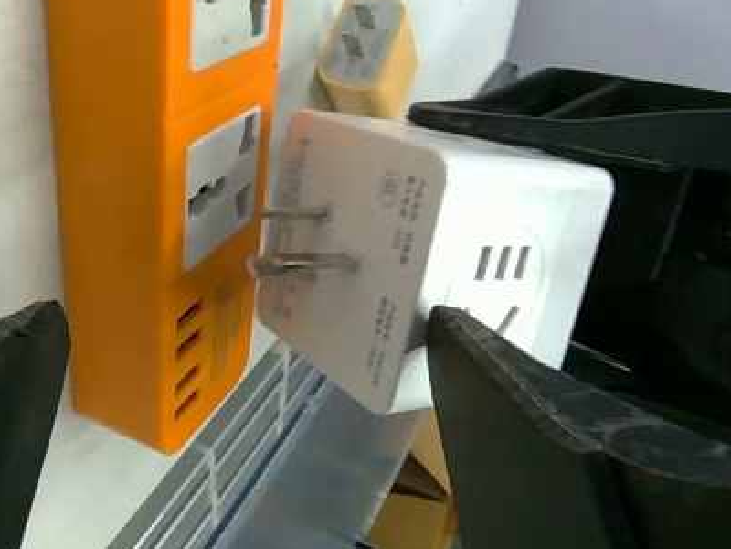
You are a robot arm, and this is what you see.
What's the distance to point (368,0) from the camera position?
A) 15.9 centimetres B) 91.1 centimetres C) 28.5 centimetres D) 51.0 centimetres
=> C
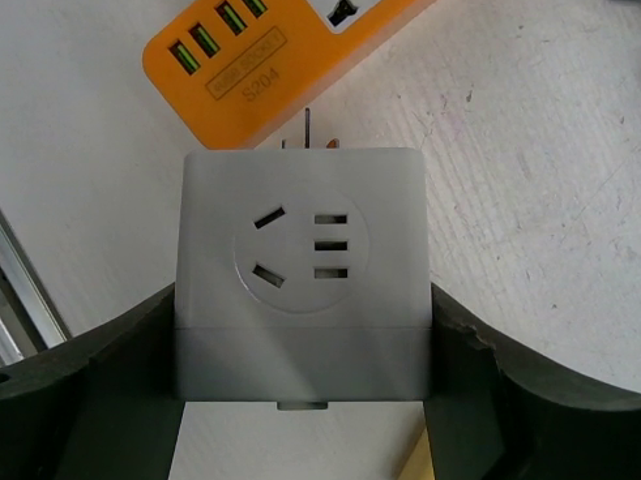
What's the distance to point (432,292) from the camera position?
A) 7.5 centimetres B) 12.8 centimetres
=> B
